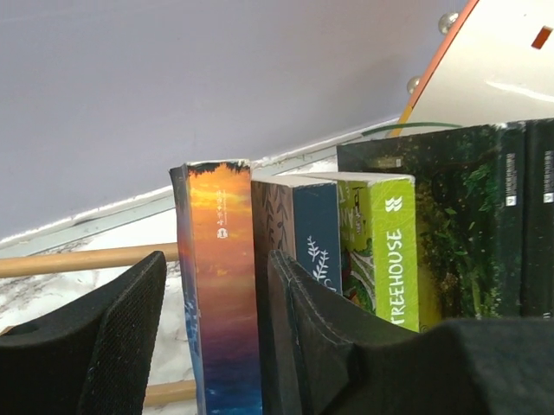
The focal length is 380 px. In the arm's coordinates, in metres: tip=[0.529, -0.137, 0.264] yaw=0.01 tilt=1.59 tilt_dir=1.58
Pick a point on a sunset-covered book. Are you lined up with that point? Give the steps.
Sunset-covered book: pixel (211, 183)
Where the gripper would land if it went straight down: (216, 258)
Gap right in the picture ≈ -0.003 m
Gap up in the picture ≈ 0.019 m
Picture right, in the arm's axes = (cos(yaw), sin(yaw)) = (cos(0.01), sin(0.01)) = (1.000, 0.010)
Picture up, in the arm's axes = (-sin(yaw), cos(yaw)) = (-0.010, 1.000)
Move = gap right · picture right + gap up · picture up = -0.003 · (1.000, 0.010) + 0.019 · (-0.010, 1.000) = (-0.003, 0.019) m
New position = tip + move = (0.529, -0.137) + (-0.003, 0.019) = (0.526, -0.118) m
Length of the move = √((-0.003)² + 0.019²) = 0.019 m
Lined up (within 0.02 m)? 0.019 < 0.02, so yes
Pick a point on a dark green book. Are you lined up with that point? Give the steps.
Dark green book: pixel (543, 129)
Where the gripper would land if it went straight down: (216, 258)
Gap right in the picture ≈ 0.131 m
Gap up in the picture ≈ 0.040 m
Picture right, in the arm's axes = (cos(yaw), sin(yaw)) = (cos(0.01), sin(0.01)) = (1.000, 0.010)
Picture up, in the arm's axes = (-sin(yaw), cos(yaw)) = (-0.010, 1.000)
Move = gap right · picture right + gap up · picture up = 0.131 · (1.000, 0.010) + 0.040 · (-0.010, 1.000) = (0.131, 0.041) m
New position = tip + move = (0.529, -0.137) + (0.131, 0.041) = (0.660, -0.096) m
Length of the move = √(0.131² + 0.041²) = 0.137 m
Lined up (within 0.02 m)? 0.137 ≥ 0.02, so no
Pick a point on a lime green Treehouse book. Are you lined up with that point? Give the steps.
Lime green Treehouse book: pixel (375, 194)
Where the gripper would land if it went straight down: (216, 258)
Gap right in the picture ≈ 0.070 m
Gap up in the picture ≈ 0.032 m
Picture right, in the arm's axes = (cos(yaw), sin(yaw)) = (cos(0.01), sin(0.01)) = (1.000, 0.010)
Picture up, in the arm's axes = (-sin(yaw), cos(yaw)) = (-0.010, 1.000)
Move = gap right · picture right + gap up · picture up = 0.070 · (1.000, 0.010) + 0.032 · (-0.010, 1.000) = (0.070, 0.033) m
New position = tip + move = (0.529, -0.137) + (0.070, 0.033) = (0.599, -0.104) m
Length of the move = √(0.070² + 0.033²) = 0.077 m
Lined up (within 0.02 m)? 0.077 ≥ 0.02, so no
